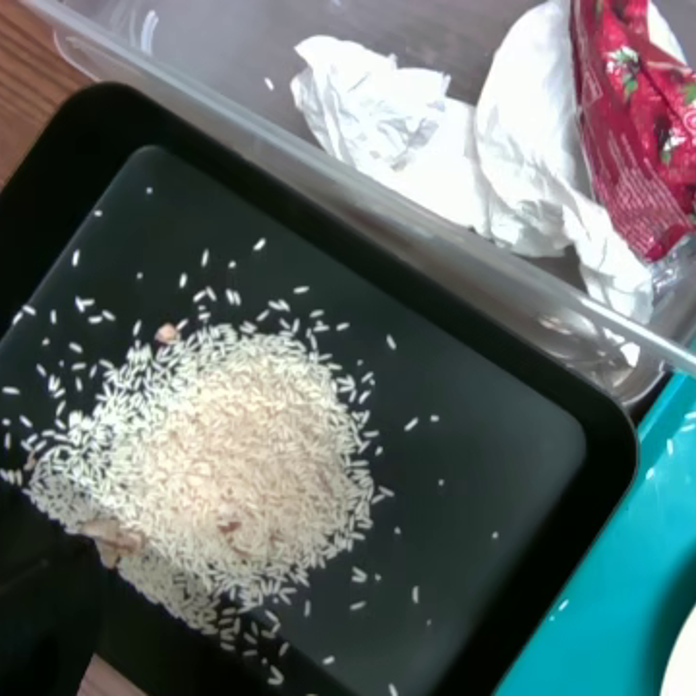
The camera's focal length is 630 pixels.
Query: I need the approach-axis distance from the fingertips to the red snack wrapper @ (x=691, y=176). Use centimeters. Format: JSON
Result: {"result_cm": 14.3}
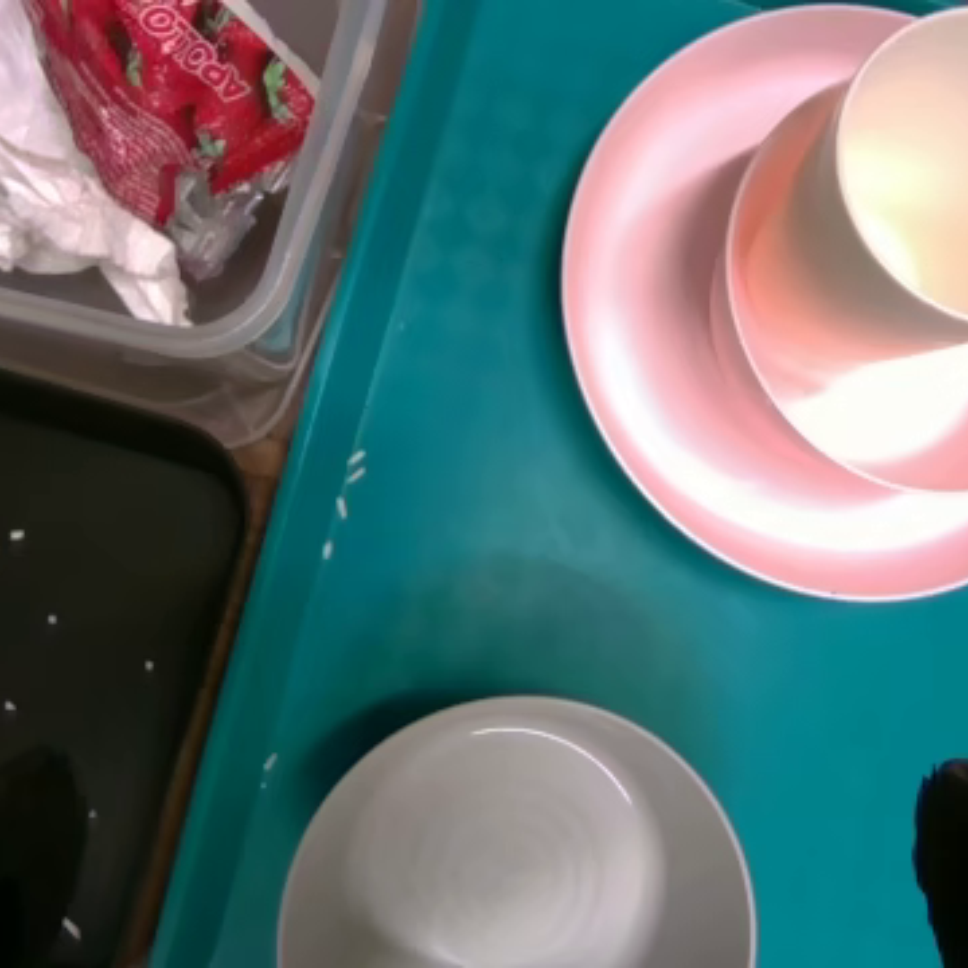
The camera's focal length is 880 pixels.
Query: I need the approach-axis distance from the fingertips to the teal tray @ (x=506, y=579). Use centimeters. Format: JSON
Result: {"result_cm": 15.9}
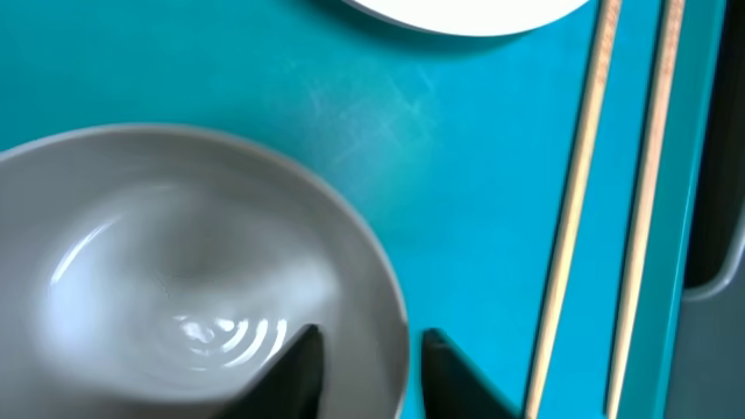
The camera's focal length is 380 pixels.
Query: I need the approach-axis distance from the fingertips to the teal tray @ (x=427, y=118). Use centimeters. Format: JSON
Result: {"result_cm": 8.6}
